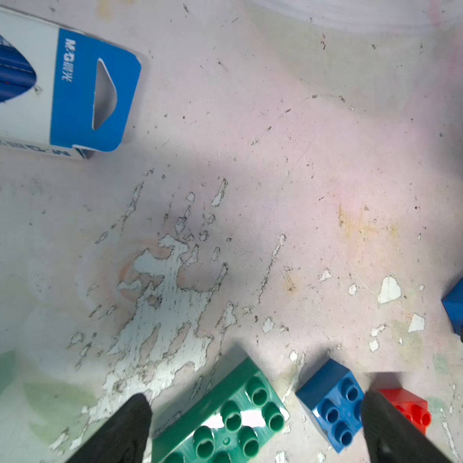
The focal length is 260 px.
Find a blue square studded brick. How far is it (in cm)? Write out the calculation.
Position in the image: (331, 396)
Endpoints: (315, 421), (359, 386)
Size in the image = sqrt((359 - 315)**2 + (421 - 386)**2) = 56 px
Actual size ~ 3.0 cm
Depth = focal length * actual size / size in the image = 260 * 3.0 / 56 = 13.9 cm
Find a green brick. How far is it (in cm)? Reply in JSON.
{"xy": [236, 418], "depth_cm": 12.7}
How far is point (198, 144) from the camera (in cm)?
14.1
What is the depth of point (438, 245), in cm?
19.8
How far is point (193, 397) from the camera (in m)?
0.138
